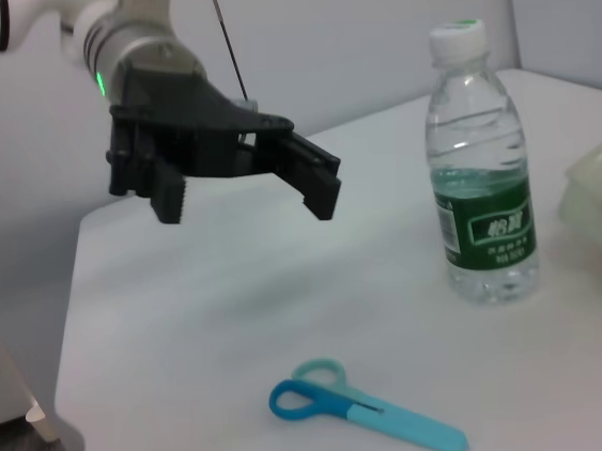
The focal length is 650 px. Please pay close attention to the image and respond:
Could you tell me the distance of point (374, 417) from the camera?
0.35 m

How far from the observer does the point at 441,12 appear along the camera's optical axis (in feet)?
2.70

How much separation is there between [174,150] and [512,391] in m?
0.22

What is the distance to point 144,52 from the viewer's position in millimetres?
383

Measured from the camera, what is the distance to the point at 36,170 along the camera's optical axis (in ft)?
2.50

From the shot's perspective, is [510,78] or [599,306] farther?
[510,78]

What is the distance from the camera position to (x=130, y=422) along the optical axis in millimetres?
417

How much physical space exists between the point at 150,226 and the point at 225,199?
0.09 meters

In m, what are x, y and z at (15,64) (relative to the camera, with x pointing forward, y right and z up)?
(0.714, -0.308, 0.174)

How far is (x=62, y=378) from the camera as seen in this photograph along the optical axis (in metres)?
0.48

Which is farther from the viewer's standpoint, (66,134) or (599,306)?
(66,134)

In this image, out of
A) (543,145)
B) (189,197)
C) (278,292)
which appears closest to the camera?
(278,292)

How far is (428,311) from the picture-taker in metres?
0.43

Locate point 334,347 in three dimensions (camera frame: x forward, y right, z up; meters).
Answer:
(0.427, 0.022, -0.081)

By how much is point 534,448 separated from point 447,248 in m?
0.15

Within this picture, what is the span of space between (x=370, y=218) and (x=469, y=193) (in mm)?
200

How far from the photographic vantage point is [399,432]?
34.1cm

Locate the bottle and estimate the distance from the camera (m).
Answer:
(482, 172), 0.381 m

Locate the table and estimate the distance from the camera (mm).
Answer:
[321, 305], 477 mm
